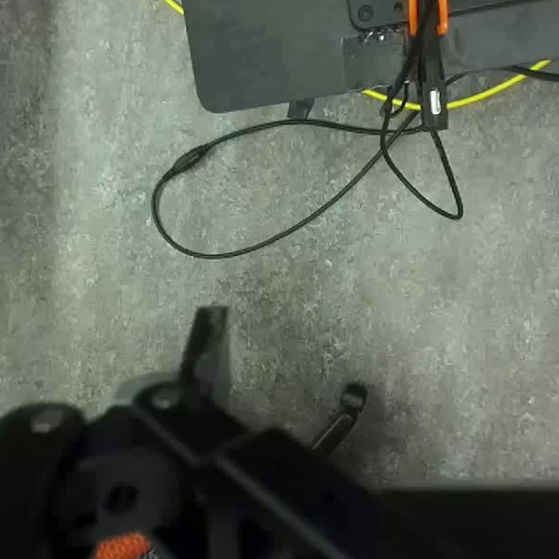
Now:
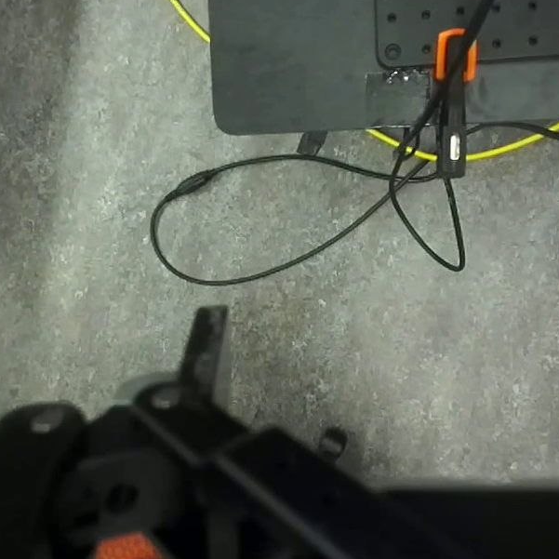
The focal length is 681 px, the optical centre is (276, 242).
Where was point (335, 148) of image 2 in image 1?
[324, 109]
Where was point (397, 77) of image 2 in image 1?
[373, 38]
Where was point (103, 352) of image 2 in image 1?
[121, 336]
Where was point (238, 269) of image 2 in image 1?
[243, 239]
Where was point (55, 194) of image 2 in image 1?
[54, 187]
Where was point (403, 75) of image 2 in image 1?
[378, 35]
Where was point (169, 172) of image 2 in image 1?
[164, 152]
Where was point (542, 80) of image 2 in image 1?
[515, 24]
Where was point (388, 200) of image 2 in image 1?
[381, 156]
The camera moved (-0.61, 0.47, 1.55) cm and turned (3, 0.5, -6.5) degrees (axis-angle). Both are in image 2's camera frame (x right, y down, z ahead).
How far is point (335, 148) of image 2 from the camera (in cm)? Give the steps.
Match in image 1: (324, 109)
Lens distortion: small
With the camera's turn undone = (324, 109) rotated by (-3, -0.5, 6.5) degrees = (330, 152)
Shift in x = 330 - 335 = -5 px, too small to triangulate
Depth by eye: about 135.7 cm
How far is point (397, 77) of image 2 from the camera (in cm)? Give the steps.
Match in image 1: (373, 38)
Lens distortion: small
With the camera's turn undone = (373, 38) rotated by (-3, -0.5, 6.5) degrees = (386, 88)
Shift in x = 386 - 397 = -11 px
Pixels from centre = 386 - 276 = 110 px
Depth = (focal length * move right - pixels from centre * move ahead) / shift = (681 * (-0.61) - 110 * 1.55) / (-11) = (-415.41 - 170.5) / (-11) = -585.91 / (-11) = 53.3 cm
